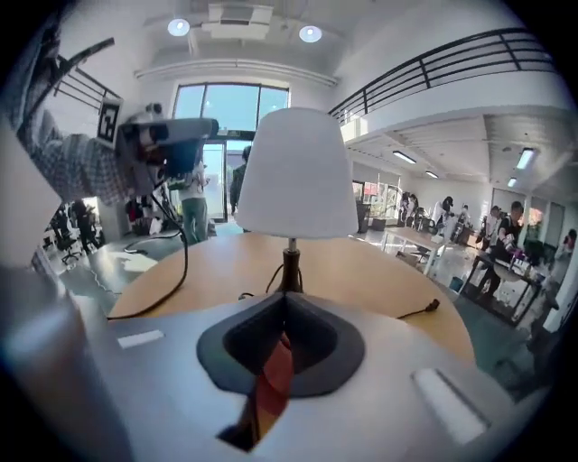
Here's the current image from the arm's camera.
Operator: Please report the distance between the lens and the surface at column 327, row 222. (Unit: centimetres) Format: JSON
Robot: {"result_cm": 13.2}
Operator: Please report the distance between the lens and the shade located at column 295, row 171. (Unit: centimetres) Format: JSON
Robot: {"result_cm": 13.1}
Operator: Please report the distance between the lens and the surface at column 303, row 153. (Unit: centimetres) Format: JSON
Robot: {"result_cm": 13.0}
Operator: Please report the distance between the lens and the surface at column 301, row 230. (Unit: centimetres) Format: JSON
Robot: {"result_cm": 13.0}
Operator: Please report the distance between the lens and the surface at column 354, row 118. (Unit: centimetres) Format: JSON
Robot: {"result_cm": 243.6}
